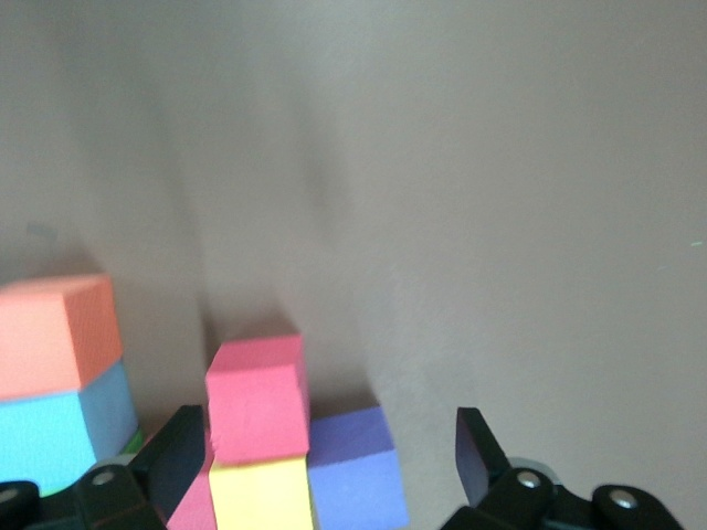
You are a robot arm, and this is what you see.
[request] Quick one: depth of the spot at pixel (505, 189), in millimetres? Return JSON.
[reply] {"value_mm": 316}
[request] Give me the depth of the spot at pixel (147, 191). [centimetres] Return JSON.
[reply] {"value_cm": 29.4}
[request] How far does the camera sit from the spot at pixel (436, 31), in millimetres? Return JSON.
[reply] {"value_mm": 293}
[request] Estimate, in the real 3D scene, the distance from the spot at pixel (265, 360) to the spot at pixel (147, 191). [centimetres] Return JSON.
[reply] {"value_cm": 14.3}
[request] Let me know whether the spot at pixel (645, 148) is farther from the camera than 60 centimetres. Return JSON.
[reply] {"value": false}
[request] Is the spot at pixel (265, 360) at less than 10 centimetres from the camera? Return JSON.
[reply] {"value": false}
